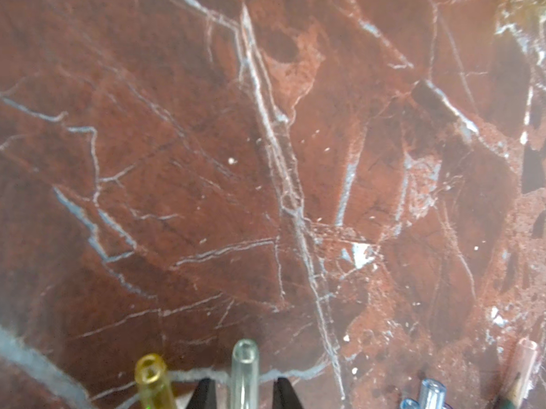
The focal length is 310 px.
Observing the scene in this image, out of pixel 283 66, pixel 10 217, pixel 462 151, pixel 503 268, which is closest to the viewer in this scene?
pixel 10 217

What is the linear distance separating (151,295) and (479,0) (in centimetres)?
17.8

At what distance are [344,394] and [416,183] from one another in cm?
8.9

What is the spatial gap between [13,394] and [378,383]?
13.6cm

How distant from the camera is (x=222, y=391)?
101mm

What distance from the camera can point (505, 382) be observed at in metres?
0.194

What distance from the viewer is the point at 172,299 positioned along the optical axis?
3.55 inches

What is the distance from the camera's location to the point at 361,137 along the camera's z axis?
0.123 metres

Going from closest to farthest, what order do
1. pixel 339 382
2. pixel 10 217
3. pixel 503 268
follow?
pixel 10 217
pixel 339 382
pixel 503 268

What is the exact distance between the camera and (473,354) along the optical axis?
0.576 feet

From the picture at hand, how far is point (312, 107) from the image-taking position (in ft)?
0.363

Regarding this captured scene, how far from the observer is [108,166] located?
79mm

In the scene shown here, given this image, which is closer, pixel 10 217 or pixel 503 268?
pixel 10 217

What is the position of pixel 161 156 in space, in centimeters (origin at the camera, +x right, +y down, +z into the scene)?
(-3.2, -1.3, 8.6)

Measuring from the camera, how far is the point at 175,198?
3.49 inches

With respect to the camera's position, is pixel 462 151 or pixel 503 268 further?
pixel 503 268

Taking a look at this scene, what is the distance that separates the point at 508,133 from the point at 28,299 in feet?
0.703

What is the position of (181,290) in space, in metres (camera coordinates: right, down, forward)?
(-0.028, 0.025, 0.091)

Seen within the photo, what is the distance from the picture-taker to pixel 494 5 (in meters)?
0.156

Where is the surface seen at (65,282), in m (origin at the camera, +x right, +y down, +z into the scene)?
(-0.055, 0.019, 0.076)

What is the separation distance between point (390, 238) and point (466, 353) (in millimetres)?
89
